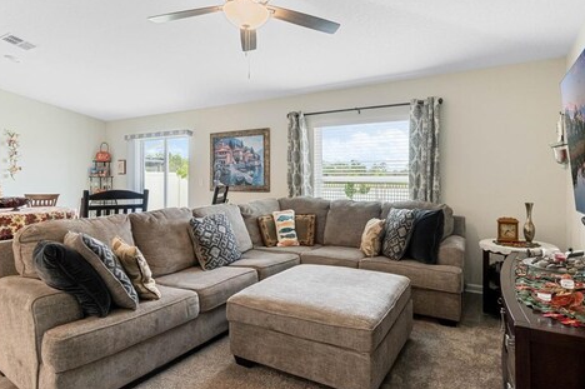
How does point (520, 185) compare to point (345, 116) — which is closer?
point (520, 185)

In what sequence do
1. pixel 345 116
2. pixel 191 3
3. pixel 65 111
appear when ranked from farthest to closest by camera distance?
pixel 65 111 → pixel 345 116 → pixel 191 3

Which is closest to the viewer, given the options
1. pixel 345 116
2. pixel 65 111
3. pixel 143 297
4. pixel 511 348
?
pixel 511 348

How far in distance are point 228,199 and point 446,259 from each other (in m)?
3.54

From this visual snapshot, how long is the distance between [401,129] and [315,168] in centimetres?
127

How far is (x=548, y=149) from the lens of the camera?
334cm

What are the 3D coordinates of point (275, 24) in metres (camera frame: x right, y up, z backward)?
(-0.15, 1.56, -3.17)

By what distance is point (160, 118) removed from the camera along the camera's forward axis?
6.45 m

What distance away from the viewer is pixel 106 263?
2.07m

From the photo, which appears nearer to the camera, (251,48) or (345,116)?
(251,48)

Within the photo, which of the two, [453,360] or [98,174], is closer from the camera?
[453,360]

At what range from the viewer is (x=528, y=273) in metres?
1.90

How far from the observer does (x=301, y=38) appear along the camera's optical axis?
3.35m

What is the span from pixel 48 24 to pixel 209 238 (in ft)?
9.17

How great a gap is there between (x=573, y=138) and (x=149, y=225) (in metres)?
2.99

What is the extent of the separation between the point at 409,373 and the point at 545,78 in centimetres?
305

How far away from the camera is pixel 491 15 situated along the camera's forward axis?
2.61 m

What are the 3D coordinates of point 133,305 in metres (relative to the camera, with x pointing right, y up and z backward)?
(-0.91, -0.63, -2.09)

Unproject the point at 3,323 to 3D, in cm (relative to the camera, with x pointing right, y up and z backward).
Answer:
(-164, -73, -211)

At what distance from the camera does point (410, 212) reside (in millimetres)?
3353

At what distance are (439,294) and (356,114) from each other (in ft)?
7.96

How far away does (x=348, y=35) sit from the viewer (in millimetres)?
3173

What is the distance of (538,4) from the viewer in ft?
7.88
